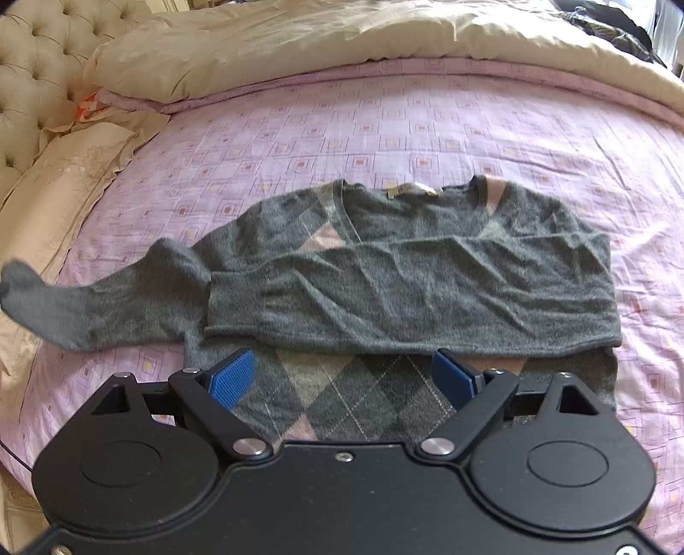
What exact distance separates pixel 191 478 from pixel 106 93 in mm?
948

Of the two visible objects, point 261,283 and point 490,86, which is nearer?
point 261,283

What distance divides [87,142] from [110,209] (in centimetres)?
23.3

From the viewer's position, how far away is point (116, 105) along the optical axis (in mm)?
568

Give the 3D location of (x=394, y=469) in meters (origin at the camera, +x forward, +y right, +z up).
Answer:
(0.052, 0.009, -0.036)

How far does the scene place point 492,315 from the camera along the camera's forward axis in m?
0.249

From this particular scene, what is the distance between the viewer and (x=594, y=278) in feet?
0.786

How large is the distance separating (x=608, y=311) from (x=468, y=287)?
0.464ft

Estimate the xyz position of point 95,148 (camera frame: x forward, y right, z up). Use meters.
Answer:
(0.502, -0.554, 0.290)

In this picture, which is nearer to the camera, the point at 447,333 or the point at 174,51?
the point at 447,333

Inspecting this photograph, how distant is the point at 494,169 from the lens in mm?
349

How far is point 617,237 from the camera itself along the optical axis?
275 millimetres

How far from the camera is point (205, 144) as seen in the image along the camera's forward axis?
1.620ft

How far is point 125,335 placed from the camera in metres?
0.304

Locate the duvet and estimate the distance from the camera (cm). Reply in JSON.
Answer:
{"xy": [324, 38], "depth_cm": 48.7}

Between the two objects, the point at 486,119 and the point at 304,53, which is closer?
the point at 486,119

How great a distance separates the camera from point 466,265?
27.2 cm

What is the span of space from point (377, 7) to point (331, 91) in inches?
12.15
